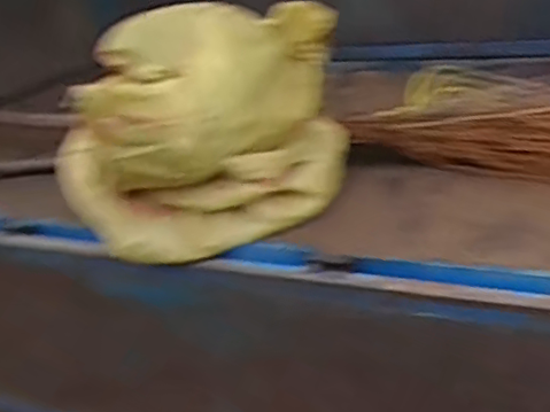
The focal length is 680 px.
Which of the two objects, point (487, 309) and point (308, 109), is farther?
point (308, 109)

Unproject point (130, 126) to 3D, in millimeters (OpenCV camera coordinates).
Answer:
(-246, -133, 1207)

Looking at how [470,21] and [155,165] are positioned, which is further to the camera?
[470,21]

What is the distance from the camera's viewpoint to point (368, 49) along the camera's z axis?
2.28 meters

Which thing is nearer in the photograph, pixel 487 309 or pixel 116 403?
pixel 487 309

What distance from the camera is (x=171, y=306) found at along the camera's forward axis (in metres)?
1.48

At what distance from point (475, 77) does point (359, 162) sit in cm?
54.4

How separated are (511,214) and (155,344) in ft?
2.75

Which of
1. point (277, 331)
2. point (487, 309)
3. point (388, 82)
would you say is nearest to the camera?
point (487, 309)

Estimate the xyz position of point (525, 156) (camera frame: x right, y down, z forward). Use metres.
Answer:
(0.551, -0.109, 1.471)

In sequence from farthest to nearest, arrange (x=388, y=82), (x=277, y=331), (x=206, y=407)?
(x=388, y=82) > (x=206, y=407) > (x=277, y=331)

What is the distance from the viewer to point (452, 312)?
1155mm

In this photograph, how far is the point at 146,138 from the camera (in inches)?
49.02

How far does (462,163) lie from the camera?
4.916 ft

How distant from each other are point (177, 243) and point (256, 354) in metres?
0.31

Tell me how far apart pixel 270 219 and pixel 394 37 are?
3.867ft

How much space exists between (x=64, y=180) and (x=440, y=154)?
2.640 ft

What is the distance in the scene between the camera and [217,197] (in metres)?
1.31

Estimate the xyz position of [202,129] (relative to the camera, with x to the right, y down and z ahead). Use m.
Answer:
(-0.133, -0.141, 1.297)

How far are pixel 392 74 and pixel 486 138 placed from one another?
31.44 inches

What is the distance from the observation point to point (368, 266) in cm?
119.3

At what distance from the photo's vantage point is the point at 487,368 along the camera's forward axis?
1.19 metres

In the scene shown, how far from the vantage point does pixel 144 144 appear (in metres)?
1.25
